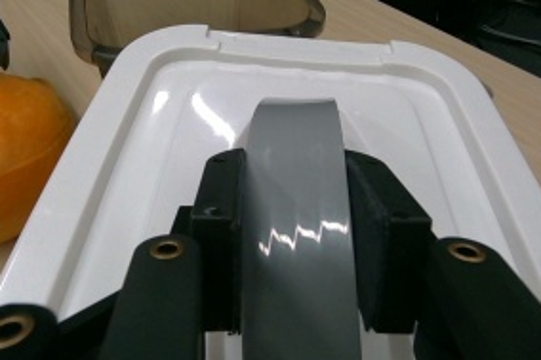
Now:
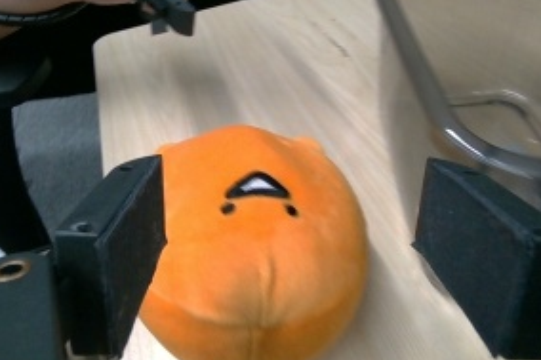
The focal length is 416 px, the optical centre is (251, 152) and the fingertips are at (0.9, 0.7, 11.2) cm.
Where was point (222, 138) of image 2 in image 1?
out of view
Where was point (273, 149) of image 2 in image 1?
out of view
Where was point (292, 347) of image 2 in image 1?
out of view
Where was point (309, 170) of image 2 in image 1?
[14, 88]
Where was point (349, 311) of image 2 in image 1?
[43, 173]
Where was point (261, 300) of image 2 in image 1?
out of view
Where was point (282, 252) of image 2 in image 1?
out of view
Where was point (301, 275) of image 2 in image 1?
out of view
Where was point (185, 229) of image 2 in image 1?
out of view
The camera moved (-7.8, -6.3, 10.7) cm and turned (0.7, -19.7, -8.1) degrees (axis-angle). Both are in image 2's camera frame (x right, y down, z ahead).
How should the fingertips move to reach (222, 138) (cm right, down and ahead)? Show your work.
Same point in image 1: out of view, so can't triangulate
Depth ≈ 21.4 cm
Right of the camera = (x - centre x) · depth / focal length = (222 - 251) · 21.4 / 416 = -1.5 cm
Down from the camera = (y - centre y) · depth / focal length = (138 - 152) · 21.4 / 416 = -0.7 cm
Offset = (right, down, depth) - fingertips = (-1.5, -0.7, 21.4) - (0.9, 0.7, 11.2) = (-2.4, -1.4, 10.2) cm
Between the fingers? no
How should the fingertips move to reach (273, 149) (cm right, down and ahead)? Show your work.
Same point in image 1: out of view, so can't triangulate
Depth ≈ 20.2 cm
Right of the camera = (x - centre x) · depth / focal length = (273 - 251) · 20.2 / 416 = 1.1 cm
Down from the camera = (y - centre y) · depth / focal length = (149 - 152) · 20.2 / 416 = -0.1 cm
Offset = (right, down, depth) - fingertips = (1.1, -0.1, 20.2) - (0.9, 0.7, 11.2) = (0.2, -0.8, 9.0) cm
Between the fingers? no
